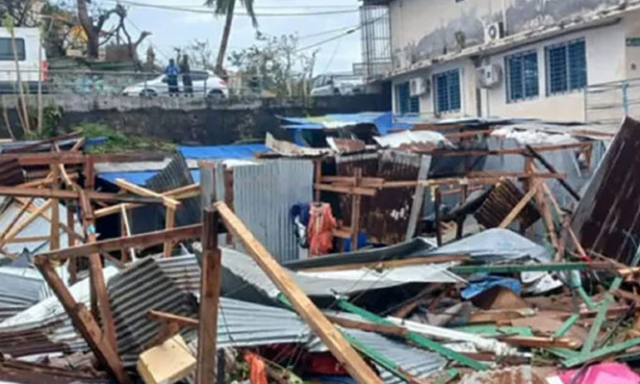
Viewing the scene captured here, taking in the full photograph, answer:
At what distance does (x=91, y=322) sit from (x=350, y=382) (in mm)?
2362

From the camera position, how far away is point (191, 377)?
561 cm

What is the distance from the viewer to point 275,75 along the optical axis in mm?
27670

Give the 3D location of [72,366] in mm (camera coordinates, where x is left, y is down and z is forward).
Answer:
(1934, 1363, 6101)

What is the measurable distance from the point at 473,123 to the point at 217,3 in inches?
570

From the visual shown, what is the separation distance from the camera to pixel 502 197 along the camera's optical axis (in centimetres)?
1274

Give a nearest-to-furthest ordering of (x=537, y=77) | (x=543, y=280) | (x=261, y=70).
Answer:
(x=543, y=280), (x=537, y=77), (x=261, y=70)

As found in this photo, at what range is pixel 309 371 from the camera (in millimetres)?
6774

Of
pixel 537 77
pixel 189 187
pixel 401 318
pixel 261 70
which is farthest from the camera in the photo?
pixel 261 70

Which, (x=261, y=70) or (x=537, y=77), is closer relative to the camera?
(x=537, y=77)

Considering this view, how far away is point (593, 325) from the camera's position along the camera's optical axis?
7.94m

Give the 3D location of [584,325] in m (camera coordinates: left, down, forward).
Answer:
(-2.77, 1.41, 8.52)

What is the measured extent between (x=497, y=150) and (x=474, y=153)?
0.40 m

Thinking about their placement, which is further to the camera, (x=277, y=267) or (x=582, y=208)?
(x=582, y=208)

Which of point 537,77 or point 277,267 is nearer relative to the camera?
point 277,267

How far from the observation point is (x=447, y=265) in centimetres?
932

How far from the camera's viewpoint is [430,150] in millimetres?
12757

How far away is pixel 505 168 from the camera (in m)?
16.3

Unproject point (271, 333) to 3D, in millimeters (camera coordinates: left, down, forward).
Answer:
(381, 1121, 6276)

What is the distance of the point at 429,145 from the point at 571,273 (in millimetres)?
4961

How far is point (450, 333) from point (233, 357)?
2.45 m

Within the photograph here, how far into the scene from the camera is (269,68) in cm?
2854

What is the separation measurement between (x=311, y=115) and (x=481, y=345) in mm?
16993
